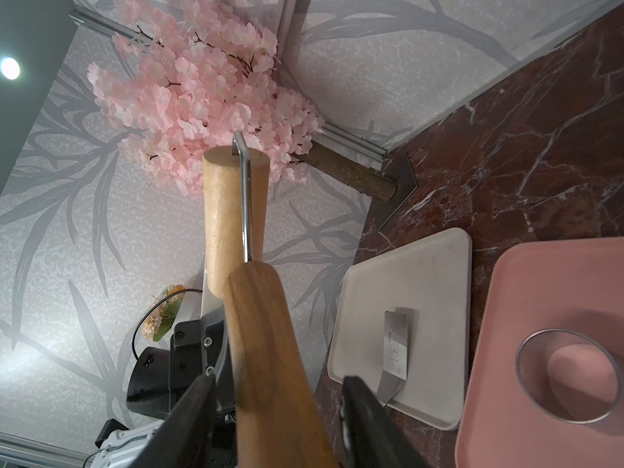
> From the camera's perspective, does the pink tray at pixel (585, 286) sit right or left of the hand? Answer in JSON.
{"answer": "right"}
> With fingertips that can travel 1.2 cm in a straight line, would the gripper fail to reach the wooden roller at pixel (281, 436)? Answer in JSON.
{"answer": true}
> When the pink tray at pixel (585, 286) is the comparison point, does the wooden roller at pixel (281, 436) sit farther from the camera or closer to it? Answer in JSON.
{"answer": "closer"}
